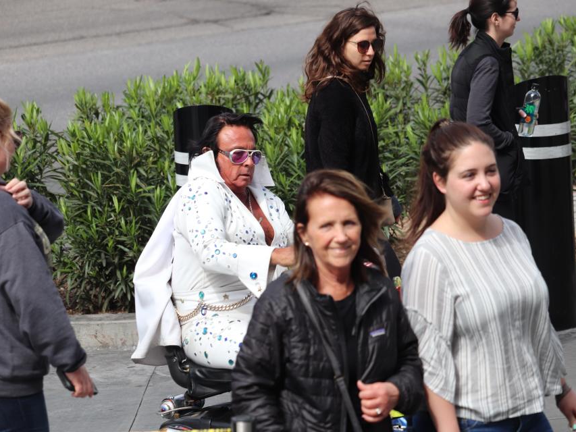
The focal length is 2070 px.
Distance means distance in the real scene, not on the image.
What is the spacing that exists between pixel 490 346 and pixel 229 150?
2.67 m

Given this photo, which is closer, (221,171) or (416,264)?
(416,264)

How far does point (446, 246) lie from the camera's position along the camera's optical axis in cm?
682

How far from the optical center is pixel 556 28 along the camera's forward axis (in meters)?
28.7

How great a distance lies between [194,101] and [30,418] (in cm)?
957

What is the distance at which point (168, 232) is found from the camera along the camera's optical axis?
361 inches

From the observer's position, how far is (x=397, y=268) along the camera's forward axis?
35.3 feet

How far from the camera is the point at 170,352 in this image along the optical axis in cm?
915

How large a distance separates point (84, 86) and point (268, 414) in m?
21.6

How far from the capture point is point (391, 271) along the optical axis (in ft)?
34.9

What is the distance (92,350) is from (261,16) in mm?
22638

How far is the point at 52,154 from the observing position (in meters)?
14.7

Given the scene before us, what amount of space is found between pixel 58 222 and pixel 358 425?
1.74 metres

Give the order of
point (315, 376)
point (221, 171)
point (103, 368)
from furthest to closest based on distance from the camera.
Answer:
point (103, 368) → point (221, 171) → point (315, 376)

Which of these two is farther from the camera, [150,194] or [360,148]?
[150,194]

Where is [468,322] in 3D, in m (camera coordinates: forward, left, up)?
(6.62, -0.58, -0.34)

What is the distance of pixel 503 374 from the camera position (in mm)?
6643

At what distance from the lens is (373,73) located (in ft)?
35.4

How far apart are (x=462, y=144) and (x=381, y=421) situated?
1.02 metres

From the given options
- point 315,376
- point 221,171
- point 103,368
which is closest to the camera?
point 315,376

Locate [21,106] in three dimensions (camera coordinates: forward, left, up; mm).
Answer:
(25581, 3291, 1354)

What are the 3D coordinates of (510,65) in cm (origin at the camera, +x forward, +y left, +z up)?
(1250, -134, 91)

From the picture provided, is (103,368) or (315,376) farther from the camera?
(103,368)
